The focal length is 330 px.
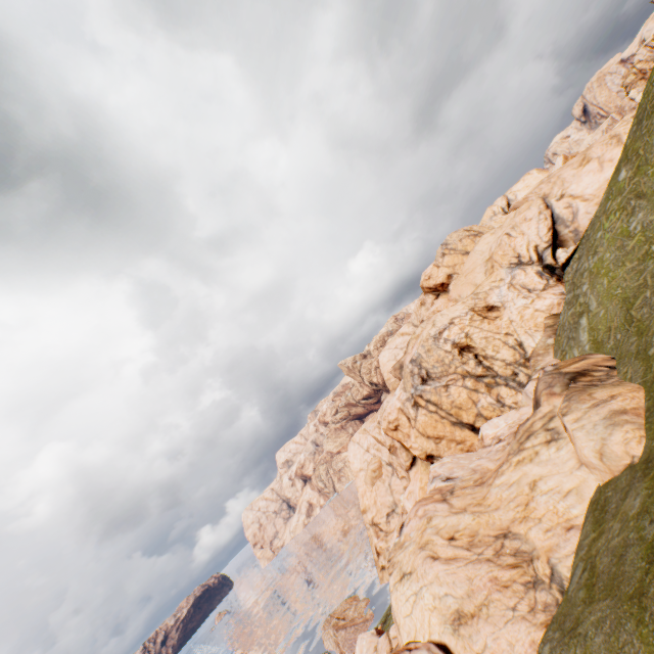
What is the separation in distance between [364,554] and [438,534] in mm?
65038

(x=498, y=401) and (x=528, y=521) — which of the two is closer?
(x=528, y=521)

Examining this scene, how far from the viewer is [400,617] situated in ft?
55.8

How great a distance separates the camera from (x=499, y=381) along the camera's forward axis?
120ft

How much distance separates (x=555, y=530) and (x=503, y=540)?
7.92 feet

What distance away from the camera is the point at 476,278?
47531mm

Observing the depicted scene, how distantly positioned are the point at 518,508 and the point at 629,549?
24.8 feet

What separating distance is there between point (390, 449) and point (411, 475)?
16.5 feet

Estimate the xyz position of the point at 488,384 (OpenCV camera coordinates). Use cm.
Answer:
(1825, 651, 3684)

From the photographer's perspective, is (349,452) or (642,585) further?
(349,452)

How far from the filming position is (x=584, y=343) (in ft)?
79.9

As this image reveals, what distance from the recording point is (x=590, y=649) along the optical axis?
31.1 ft

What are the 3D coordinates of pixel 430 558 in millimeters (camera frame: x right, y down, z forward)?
(5442, 12143, 17156)

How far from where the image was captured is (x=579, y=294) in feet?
86.9

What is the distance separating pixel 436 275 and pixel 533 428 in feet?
149

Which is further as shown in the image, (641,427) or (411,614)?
(411,614)

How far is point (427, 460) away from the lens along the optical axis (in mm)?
43000

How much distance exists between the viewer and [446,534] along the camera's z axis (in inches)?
719

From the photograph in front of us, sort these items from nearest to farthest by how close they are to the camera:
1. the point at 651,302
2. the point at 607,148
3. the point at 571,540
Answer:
the point at 571,540 < the point at 651,302 < the point at 607,148

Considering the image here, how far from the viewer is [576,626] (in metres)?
10.4

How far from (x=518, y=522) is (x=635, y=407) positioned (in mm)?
7857

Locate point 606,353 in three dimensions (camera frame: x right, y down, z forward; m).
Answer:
(18.72, 1.75, 21.91)

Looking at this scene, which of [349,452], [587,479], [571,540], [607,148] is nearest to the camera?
[571,540]
